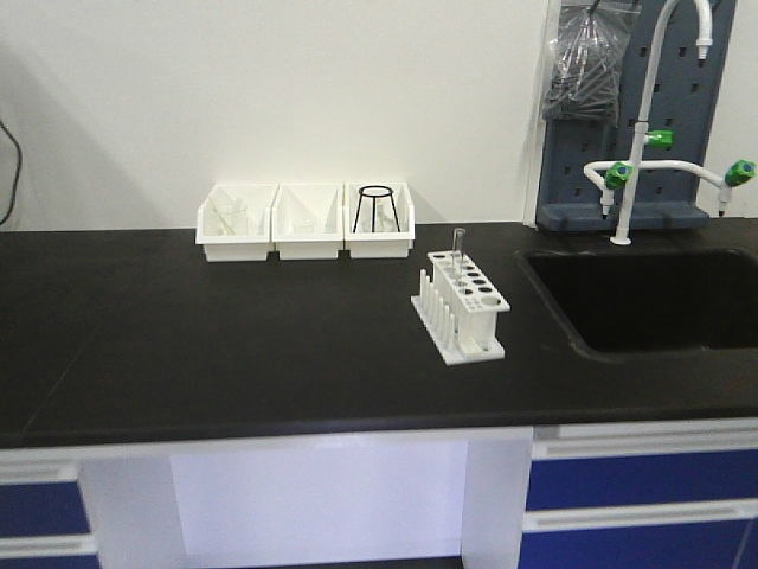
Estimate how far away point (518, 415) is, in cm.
87.6
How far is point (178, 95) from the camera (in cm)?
136.9
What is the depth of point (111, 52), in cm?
132.7
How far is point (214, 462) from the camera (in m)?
1.339
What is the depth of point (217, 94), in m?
1.376
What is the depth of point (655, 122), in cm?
141.5
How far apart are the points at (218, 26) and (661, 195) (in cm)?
113.9
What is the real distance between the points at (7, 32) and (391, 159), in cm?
88.3
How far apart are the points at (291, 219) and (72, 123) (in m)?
0.552
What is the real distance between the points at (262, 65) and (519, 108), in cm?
60.9
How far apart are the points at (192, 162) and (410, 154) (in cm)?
52.8
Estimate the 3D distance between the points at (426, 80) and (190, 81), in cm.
54.7
